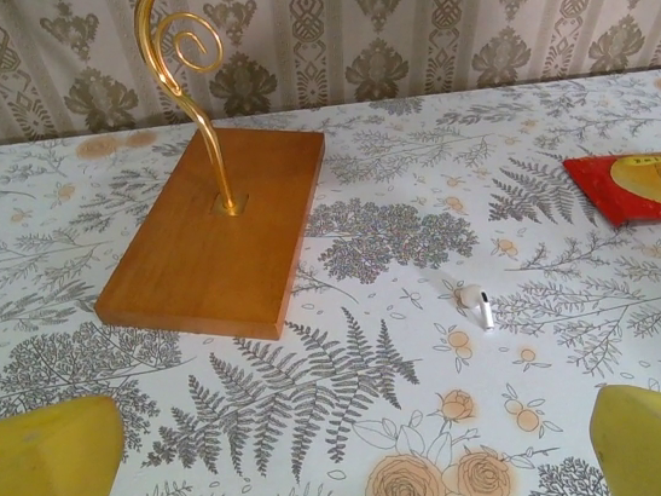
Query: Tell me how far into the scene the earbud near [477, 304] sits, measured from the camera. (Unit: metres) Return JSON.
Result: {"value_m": 0.308}
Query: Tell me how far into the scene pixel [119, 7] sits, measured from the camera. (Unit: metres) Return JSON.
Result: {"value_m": 0.420}
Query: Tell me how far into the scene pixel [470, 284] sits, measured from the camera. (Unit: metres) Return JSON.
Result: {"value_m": 0.325}
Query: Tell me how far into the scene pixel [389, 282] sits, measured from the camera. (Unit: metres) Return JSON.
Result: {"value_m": 0.331}
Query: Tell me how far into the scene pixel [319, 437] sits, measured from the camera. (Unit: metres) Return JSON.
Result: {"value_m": 0.259}
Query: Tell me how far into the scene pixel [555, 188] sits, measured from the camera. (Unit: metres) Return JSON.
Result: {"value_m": 0.394}
